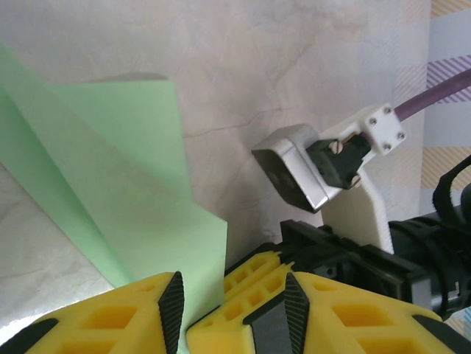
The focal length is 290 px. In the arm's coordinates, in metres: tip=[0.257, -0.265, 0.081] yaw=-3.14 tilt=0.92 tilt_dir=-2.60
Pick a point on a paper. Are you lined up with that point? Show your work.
Paper: at (156, 231)
Where the gripper would land if lowered vertically: (135, 252)
Gap right in the picture ≈ 0.010 m
Gap up in the picture ≈ 0.008 m
Picture right, in the arm's axes = (cos(yaw), sin(yaw)) = (cos(-3.14), sin(-3.14)) = (-1.000, -0.002)
Picture up, in the arm's axes = (-sin(yaw), cos(yaw)) = (0.002, -1.000)
Move = gap right · picture right + gap up · picture up = 0.010 · (-1.000, -0.002) + 0.008 · (0.002, -1.000) = (-0.010, -0.008) m
New position = tip + move = (0.257, -0.265) + (-0.010, -0.008) = (0.247, -0.273) m
Length of the move = √((-0.010)² + (-0.008)²) = 0.013 m
Lined up (within 0.02 m)? 0.013 < 0.02, so yes
